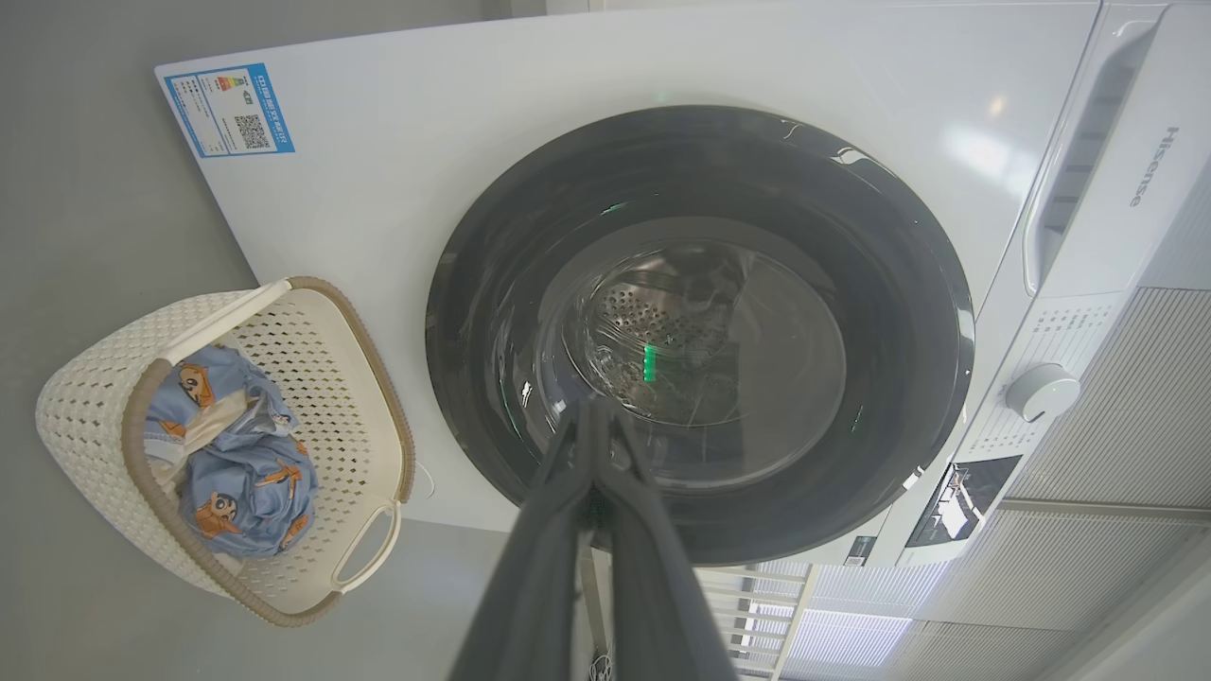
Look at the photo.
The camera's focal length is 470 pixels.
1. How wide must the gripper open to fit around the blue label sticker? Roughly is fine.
6 cm.
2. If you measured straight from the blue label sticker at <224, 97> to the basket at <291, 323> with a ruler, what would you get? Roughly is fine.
19 cm.
